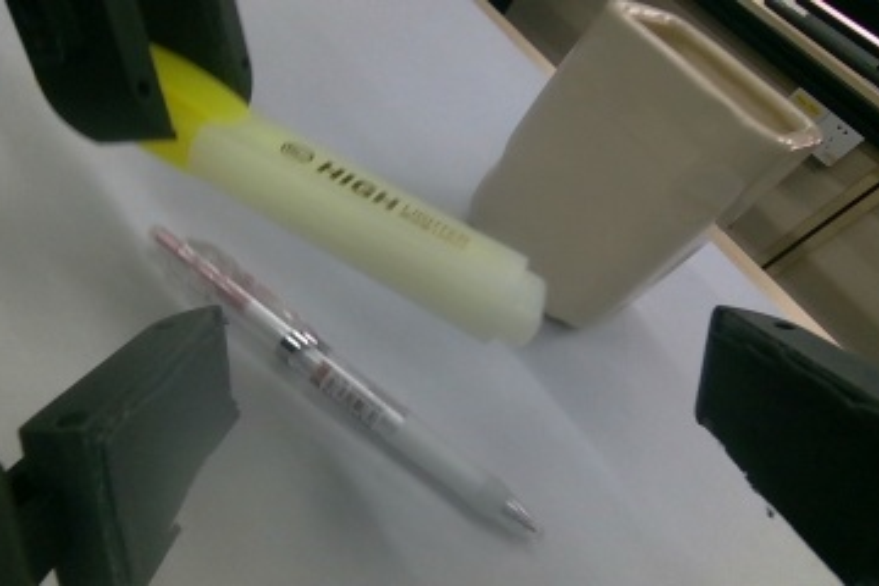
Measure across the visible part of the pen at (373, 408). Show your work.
Physical size ~ 14.5 cm
Endpoints: (153, 229), (526, 533)
Apparent size = sqrt((526 - 153)**2 + (533 - 229)**2) = 481 px
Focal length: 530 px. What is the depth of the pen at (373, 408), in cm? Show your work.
Distance from the camera = focal length * physical size / apparent size = 530 * 14.5 / 481 = 16.0 cm
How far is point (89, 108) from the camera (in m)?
0.102
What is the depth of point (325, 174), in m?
0.112
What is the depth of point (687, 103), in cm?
16.5
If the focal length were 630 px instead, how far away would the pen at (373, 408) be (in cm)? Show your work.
Distance from the camera = focal length * physical size / apparent size = 630 * 14.5 / 481 = 19.0 cm
